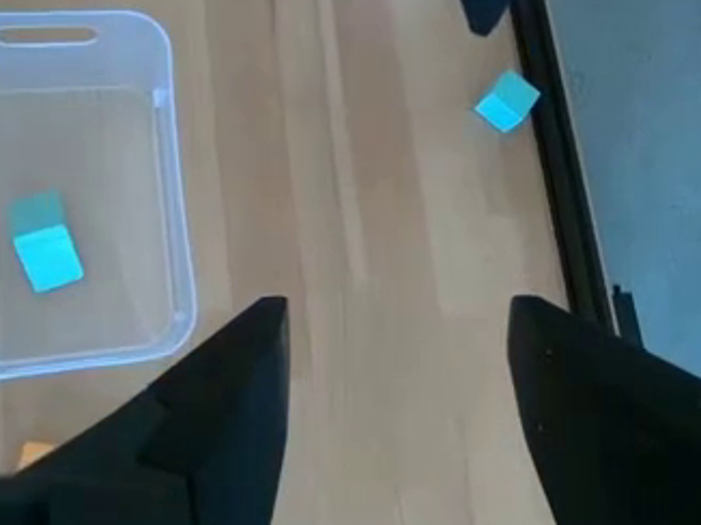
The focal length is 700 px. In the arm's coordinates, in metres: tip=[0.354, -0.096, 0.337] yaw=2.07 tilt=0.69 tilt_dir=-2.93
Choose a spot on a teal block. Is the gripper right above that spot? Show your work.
Teal block: pixel (504, 108)
Where the gripper would land: (212, 403)
Error right in the image ≈ 0.204 m
Error up in the image ≈ 0.215 m
Image right, in the arm's axes = (cos(yaw), sin(yaw)) = (cos(2.07), sin(2.07)) = (-0.479, 0.878)
Image up, in the arm's axes = (-sin(yaw), cos(yaw)) = (-0.878, -0.479)
Move = error right · image right + error up · image up = 0.204 · (-0.479, 0.878) + 0.215 · (-0.878, -0.479) = (-0.286, 0.076) m
Target = tip + move = (0.354, -0.096) + (-0.286, 0.076) = (0.068, -0.020) m
Distance to move = √((-0.286)² + 0.076²) = 0.296 m
Lined up (within 0.02 m)? 0.296 ≥ 0.02, so no
